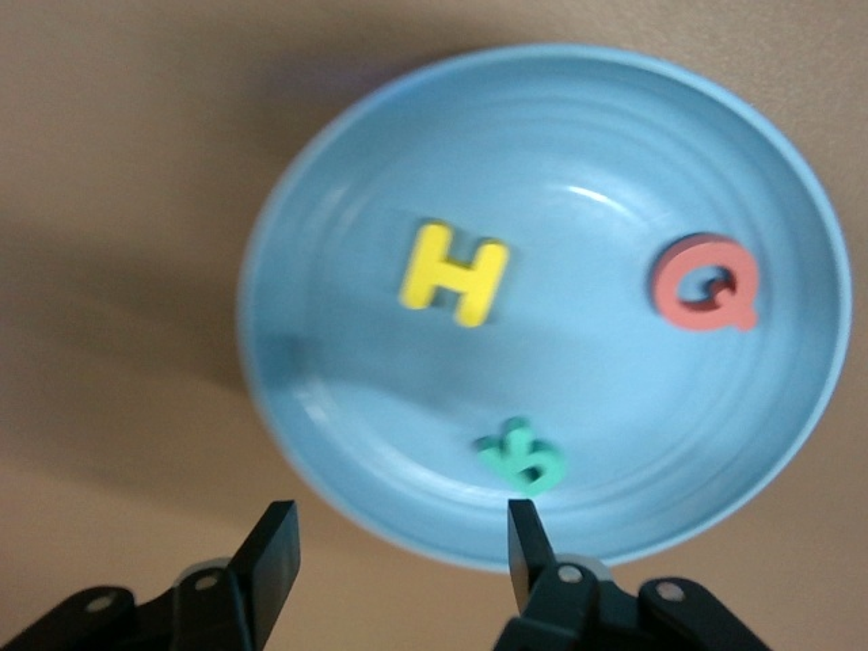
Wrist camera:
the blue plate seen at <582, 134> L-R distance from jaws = right by 0.06 m
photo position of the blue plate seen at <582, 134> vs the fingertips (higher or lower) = higher
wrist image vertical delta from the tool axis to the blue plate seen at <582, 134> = up by 0.12 m
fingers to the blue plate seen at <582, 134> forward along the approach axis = 0.01 m
